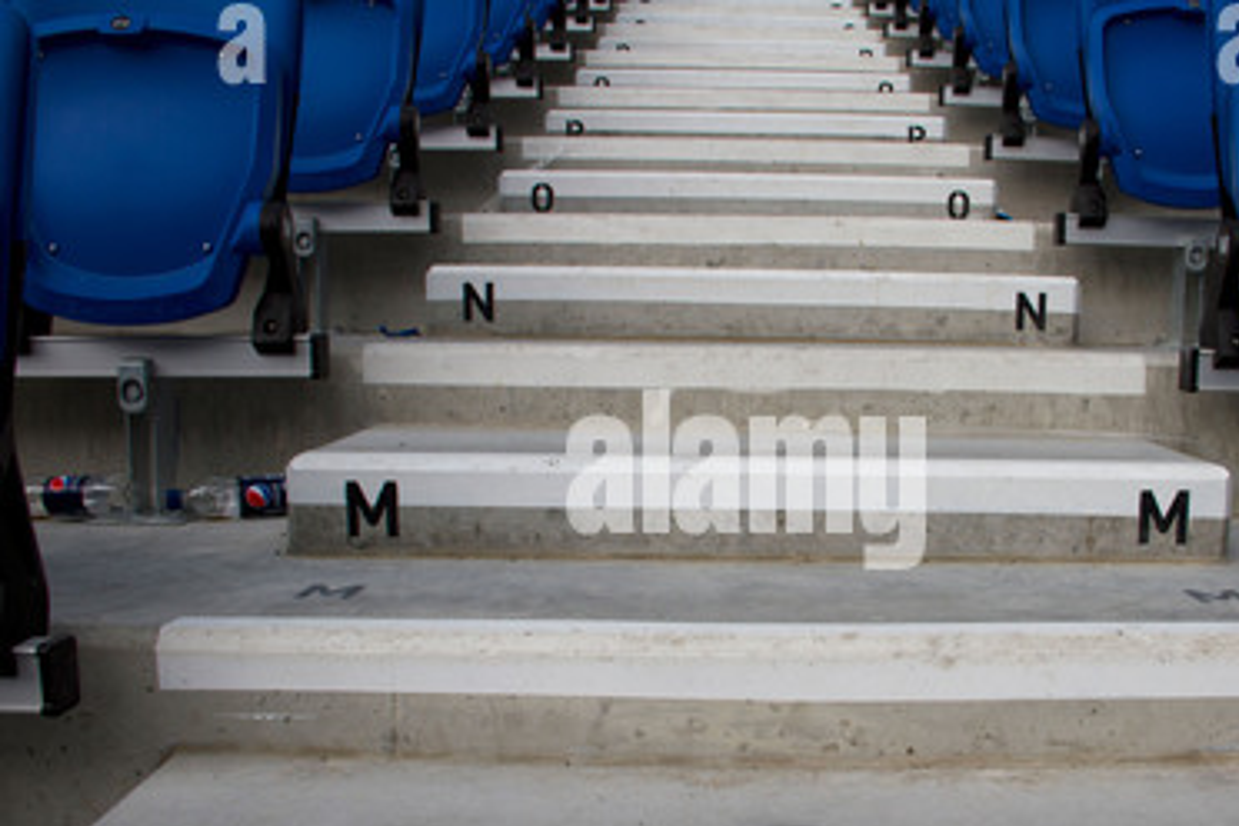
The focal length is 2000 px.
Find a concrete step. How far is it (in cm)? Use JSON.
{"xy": [754, 494], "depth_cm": 251.0}
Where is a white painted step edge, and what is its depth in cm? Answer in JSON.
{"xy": [777, 657], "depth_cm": 212.7}
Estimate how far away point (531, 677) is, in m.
2.131
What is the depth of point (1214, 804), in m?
2.054
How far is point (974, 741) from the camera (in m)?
2.143
